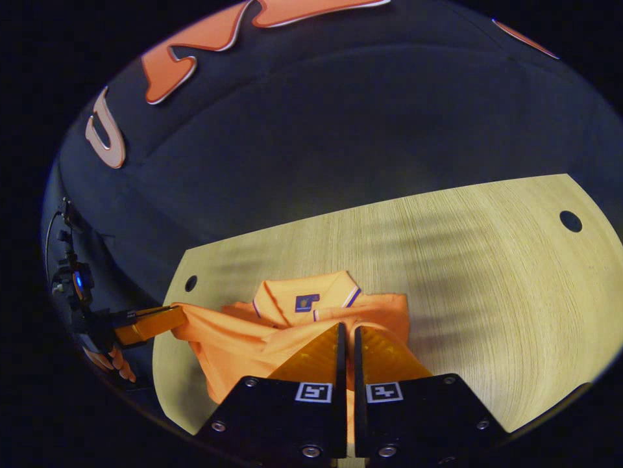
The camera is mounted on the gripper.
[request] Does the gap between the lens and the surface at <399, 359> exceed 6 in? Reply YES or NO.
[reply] NO.
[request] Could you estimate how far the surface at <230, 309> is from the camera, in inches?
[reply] ~12.8 in.
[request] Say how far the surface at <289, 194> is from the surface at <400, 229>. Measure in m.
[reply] ~0.198 m.
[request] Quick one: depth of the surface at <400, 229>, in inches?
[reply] ~11.5 in.
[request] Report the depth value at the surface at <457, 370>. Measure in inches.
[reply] ~4.9 in.
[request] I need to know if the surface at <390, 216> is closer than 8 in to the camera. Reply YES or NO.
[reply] NO.
